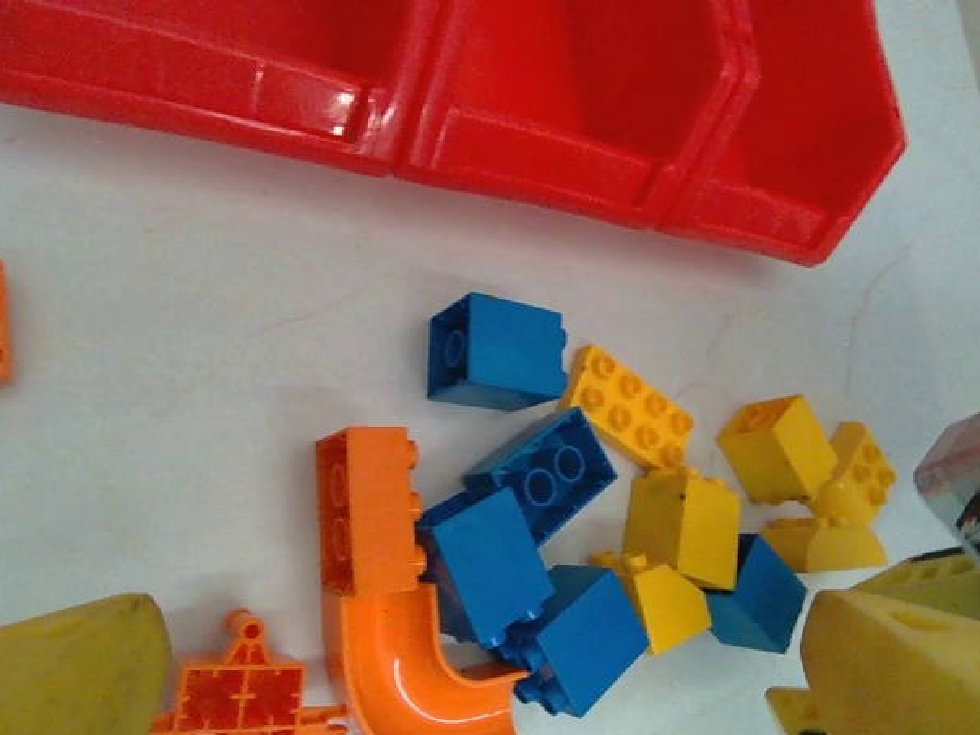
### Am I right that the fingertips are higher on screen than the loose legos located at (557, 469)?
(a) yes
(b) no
b

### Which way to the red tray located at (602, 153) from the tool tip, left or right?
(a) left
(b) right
b

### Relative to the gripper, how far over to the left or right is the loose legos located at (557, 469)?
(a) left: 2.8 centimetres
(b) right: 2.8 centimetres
b

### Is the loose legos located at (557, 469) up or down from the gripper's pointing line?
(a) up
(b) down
b

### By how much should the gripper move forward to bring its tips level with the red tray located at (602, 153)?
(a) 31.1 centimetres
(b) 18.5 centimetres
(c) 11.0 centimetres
b

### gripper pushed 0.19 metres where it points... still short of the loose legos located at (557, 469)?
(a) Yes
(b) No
b

